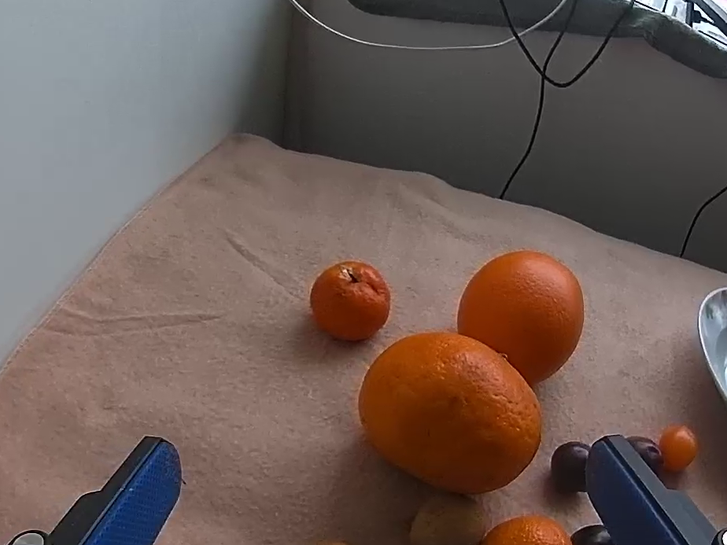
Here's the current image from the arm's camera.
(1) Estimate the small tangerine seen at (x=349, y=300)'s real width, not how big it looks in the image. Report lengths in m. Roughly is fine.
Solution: Approx. 0.04 m
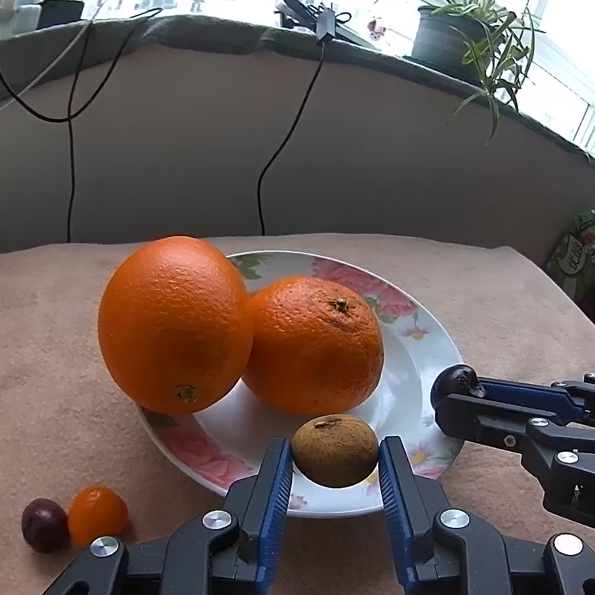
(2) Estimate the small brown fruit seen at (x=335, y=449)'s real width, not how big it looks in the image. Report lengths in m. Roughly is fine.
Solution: Approx. 0.03 m
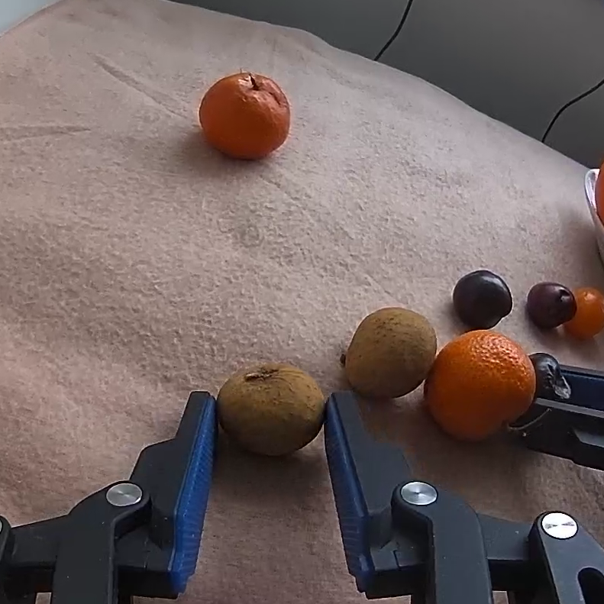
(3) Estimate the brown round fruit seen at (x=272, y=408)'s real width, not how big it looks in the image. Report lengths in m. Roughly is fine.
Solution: Approx. 0.03 m
